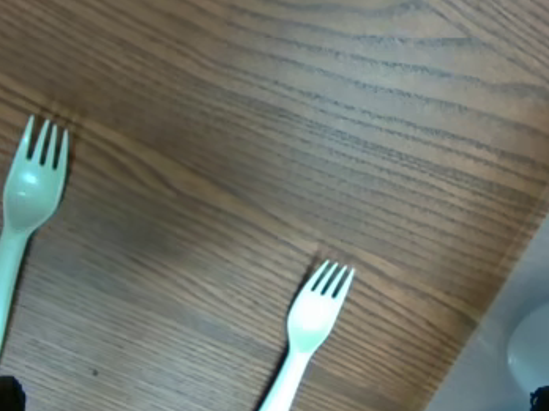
<question>Please determine whether the point at (335,79) is closer to the camera than the point at (440,388). (yes/no)</question>
<answer>Yes</answer>
<question>How far is it from the point at (335,79) over to the point at (440,388)?</question>
<answer>19.1 centimeters</answer>
<question>How far from the camera would you say the point at (456,150) is?</question>
<answer>26.4 centimeters</answer>
<question>I'd like to know the distance between the point at (221,370) and the point at (152,139).</question>
<answer>13.3 centimeters</answer>
<question>Guess how far the point at (152,139) is from the lens.</question>
<answer>24.9 centimeters</answer>
<question>Looking at this photo, what's the depth of the point at (221,370)?</question>
<answer>28.4 centimeters</answer>
<question>how far is it the point at (240,52) to the point at (456,150)</question>
<answer>12.0 centimeters</answer>
